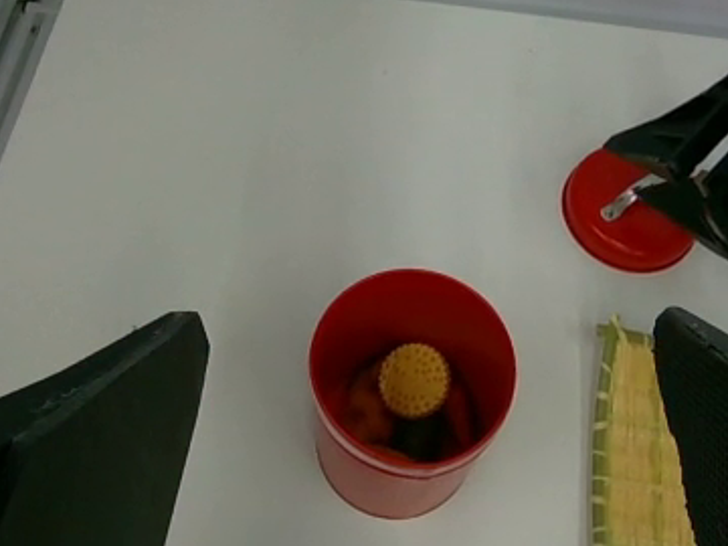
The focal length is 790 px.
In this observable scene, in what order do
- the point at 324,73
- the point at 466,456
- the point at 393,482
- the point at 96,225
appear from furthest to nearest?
the point at 324,73 → the point at 96,225 → the point at 393,482 → the point at 466,456

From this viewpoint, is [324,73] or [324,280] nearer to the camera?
[324,280]

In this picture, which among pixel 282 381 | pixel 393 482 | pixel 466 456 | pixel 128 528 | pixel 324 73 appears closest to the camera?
pixel 128 528

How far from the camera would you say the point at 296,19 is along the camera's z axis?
0.696 metres

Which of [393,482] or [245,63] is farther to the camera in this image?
[245,63]

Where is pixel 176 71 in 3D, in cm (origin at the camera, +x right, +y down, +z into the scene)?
(-15.7, -17.0, 66.7)

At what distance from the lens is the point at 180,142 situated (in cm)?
63.6

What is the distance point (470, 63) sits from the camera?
0.681 meters

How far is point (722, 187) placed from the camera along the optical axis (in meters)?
0.457

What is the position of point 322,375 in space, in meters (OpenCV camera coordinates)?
(-0.023, 0.057, 0.451)

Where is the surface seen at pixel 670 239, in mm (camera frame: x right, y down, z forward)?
(233, -25, 584)

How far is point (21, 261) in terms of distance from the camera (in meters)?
0.589

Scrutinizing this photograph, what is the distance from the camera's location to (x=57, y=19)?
688 millimetres

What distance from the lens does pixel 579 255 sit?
601 mm

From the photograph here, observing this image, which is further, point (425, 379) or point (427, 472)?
point (425, 379)

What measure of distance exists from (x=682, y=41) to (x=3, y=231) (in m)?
0.597

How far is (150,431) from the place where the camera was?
125mm

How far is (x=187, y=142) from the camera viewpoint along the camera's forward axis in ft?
2.088

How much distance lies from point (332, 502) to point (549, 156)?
0.321 metres

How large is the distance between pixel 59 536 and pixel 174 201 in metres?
0.535

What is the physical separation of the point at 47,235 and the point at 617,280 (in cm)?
42.8

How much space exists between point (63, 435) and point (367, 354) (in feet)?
1.388

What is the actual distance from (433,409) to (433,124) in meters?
0.260
